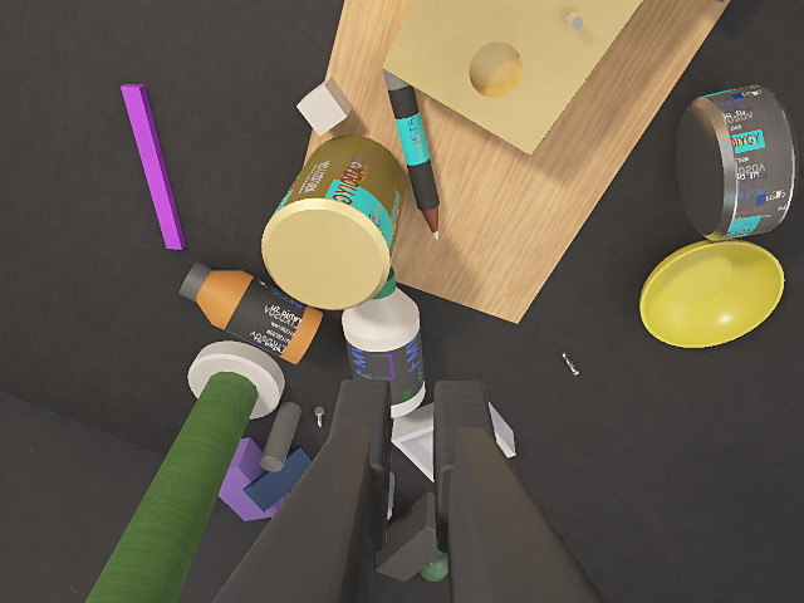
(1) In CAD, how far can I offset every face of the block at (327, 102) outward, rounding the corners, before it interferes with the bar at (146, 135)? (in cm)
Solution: 11.2
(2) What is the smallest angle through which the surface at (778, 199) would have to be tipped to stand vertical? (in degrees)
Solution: 85
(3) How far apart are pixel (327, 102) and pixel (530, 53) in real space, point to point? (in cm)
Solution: 12.6
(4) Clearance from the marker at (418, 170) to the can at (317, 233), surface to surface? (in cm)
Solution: 0.4
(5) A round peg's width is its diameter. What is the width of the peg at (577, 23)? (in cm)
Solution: 0.5
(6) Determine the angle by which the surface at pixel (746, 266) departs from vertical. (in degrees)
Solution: 50
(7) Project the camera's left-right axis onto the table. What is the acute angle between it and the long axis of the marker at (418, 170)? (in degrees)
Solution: 76
